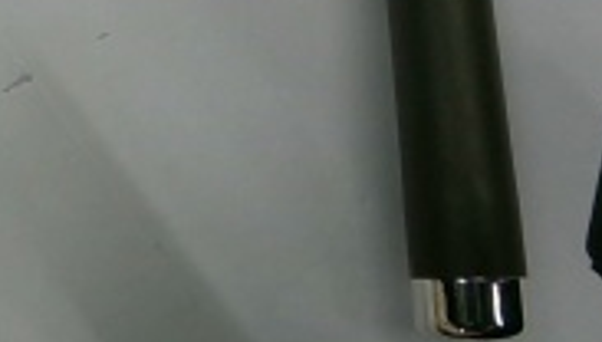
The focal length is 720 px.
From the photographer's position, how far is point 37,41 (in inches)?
5.33

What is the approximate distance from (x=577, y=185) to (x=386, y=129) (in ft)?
0.12

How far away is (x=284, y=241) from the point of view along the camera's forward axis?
0.14 meters

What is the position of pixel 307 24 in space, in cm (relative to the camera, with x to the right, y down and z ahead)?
(0.1, -2.9, 14.4)

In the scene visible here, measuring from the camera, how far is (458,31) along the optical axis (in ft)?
0.43

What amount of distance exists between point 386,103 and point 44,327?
7.8 centimetres

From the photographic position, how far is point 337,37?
0.474ft

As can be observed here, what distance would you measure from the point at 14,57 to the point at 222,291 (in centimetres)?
6.1

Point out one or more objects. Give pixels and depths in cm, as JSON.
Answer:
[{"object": "comb handle", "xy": [449, 64], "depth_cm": 13.2}]

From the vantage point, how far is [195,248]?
0.449 feet

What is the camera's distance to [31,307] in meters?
0.13

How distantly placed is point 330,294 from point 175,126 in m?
0.04

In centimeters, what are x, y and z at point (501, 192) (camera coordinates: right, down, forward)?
(3.3, 0.3, 13.0)

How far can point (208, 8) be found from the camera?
5.55 inches

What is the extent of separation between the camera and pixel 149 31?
13.9cm
